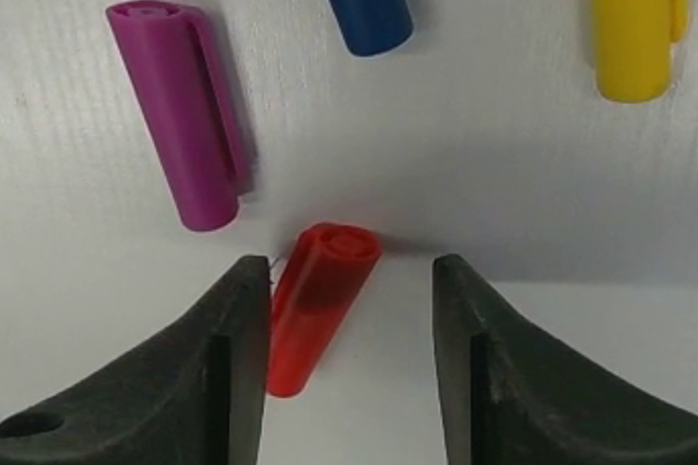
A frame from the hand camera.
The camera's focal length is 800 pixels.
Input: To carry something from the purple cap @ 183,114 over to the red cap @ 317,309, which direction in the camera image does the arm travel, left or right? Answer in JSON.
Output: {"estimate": "right"}
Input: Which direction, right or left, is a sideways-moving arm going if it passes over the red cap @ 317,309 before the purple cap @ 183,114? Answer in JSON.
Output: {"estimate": "left"}
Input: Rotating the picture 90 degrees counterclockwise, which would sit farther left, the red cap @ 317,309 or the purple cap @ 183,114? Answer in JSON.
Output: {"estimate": "the purple cap"}
